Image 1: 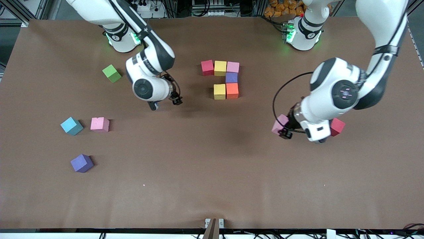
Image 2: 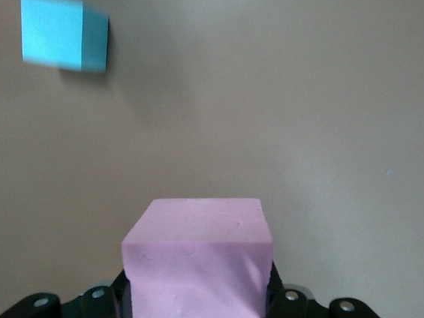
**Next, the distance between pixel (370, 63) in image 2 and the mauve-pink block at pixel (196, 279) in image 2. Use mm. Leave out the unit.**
320

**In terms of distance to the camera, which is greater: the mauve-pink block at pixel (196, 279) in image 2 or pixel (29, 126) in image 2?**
pixel (29, 126) in image 2

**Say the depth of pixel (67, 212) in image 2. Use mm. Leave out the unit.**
412

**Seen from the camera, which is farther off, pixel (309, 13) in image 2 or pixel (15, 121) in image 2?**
pixel (15, 121) in image 2

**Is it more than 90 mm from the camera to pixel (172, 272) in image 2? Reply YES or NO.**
YES.

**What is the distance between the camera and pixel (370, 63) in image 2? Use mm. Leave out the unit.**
327

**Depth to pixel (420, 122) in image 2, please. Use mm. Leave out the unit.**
339

